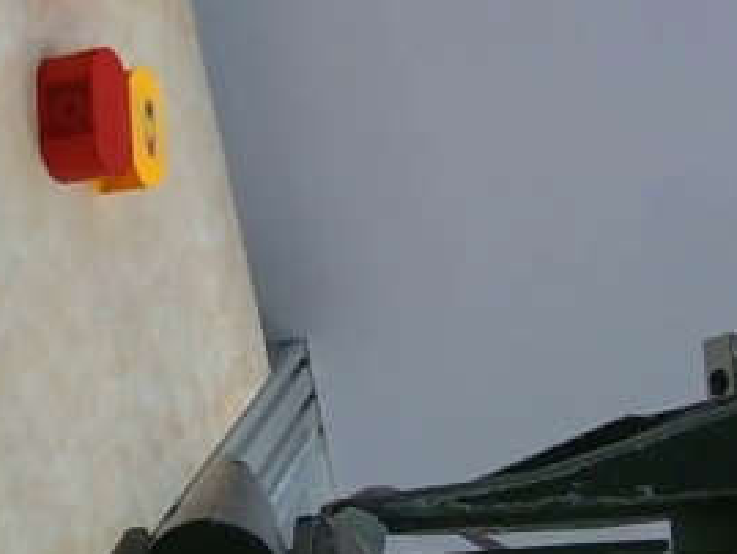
Query: From the point at [286, 335], how far is the point at [565, 37]?
[A] 298 mm
[B] 443 mm
Result: A
Query: How far is the point at [242, 297] from the point at [423, 113]?
[A] 175 mm
[B] 310 mm
Result: A
Query: Which object has the greater depth, the point at [571, 536] or the point at [672, 289]?
[A] the point at [672, 289]
[B] the point at [571, 536]
Result: A
Query: Next, the distance between the point at [571, 536] and the point at [669, 226].
[A] 1577 mm
[B] 631 mm
[C] 2492 mm
[D] 998 mm
Result: B
Query: What's the depth to the point at [286, 335]?
[A] 509 mm
[B] 910 mm
Result: B
Query: What is the distance between the camera and the point at [423, 113]?
[A] 175 mm
[B] 1794 mm
[C] 381 mm
[D] 827 mm
Result: D
Query: Tell me the distance from the viewpoint to the point at [242, 297].
[A] 811 mm
[B] 1215 mm
Result: A
Query: how about the point at [669, 226], is it farther than 370 mm from the camera
[A] No
[B] Yes
Result: B
